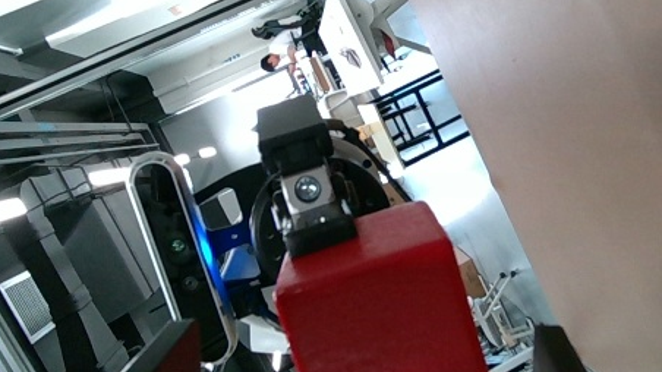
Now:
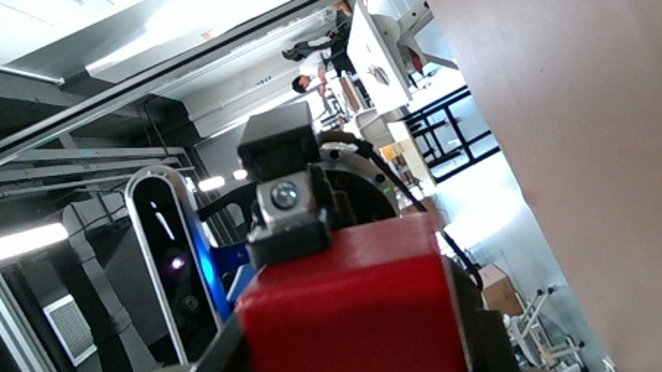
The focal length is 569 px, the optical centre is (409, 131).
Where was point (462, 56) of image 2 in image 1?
[436, 42]
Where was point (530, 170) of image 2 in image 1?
[499, 156]
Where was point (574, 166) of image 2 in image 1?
[542, 154]
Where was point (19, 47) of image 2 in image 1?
out of view
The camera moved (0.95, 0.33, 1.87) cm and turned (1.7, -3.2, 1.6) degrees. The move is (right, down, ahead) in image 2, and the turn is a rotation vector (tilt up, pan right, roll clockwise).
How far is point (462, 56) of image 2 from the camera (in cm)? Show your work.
In image 1: (436, 42)
Lens distortion: small
Corrected for the turn = (436, 42) rotated by (-1.7, 3.2, -1.6) degrees = (466, 58)
Parallax in x = 466 - 462 = 4 px, too small to triangulate
Depth ~ 128.3 cm
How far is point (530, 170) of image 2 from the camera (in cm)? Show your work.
In image 1: (499, 156)
Lens distortion: small
Corrected for the turn = (499, 156) rotated by (-1.7, 3.2, -1.6) degrees = (533, 170)
Parallax in x = 533 - 530 = 3 px, too small to triangulate
Depth ~ 119.9 cm
